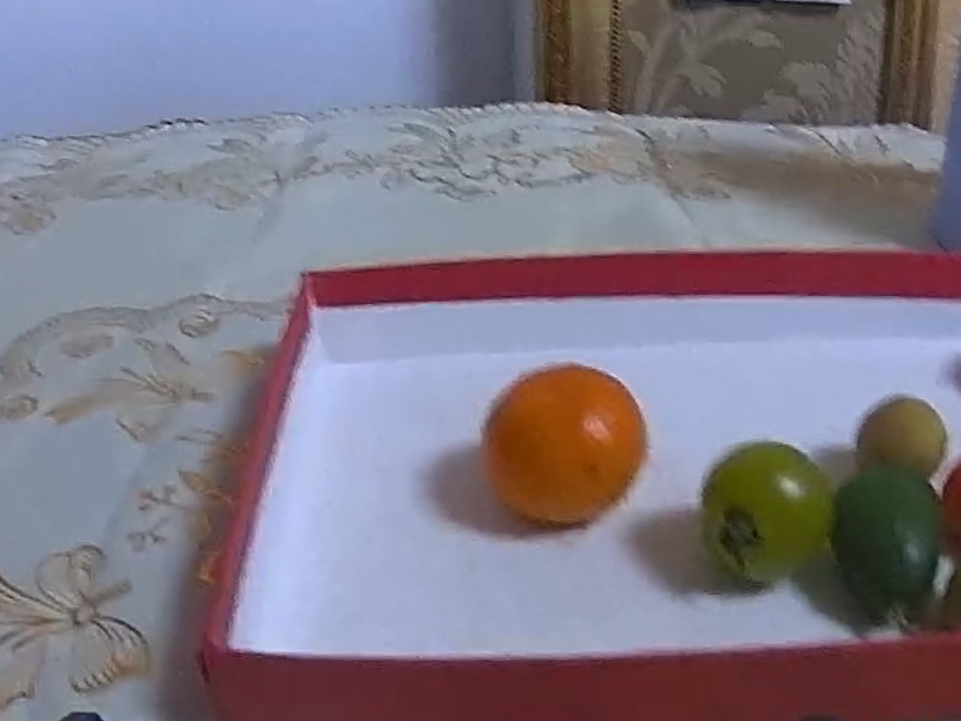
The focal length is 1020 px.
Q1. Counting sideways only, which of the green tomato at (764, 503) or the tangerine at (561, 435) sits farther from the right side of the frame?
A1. The tangerine

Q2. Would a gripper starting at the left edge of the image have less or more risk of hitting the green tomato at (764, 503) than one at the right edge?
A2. Less

